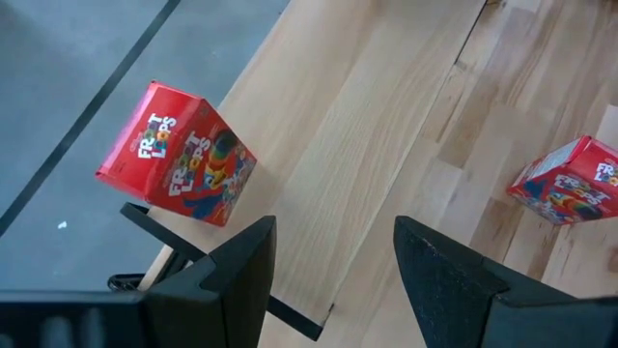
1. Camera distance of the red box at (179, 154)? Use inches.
7.6 in
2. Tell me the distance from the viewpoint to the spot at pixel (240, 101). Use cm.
32.9 cm
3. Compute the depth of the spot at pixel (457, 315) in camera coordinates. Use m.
0.069 m
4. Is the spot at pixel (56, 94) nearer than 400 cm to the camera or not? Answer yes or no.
yes
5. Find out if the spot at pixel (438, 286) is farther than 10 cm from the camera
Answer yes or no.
no
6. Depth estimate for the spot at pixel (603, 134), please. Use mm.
415 mm
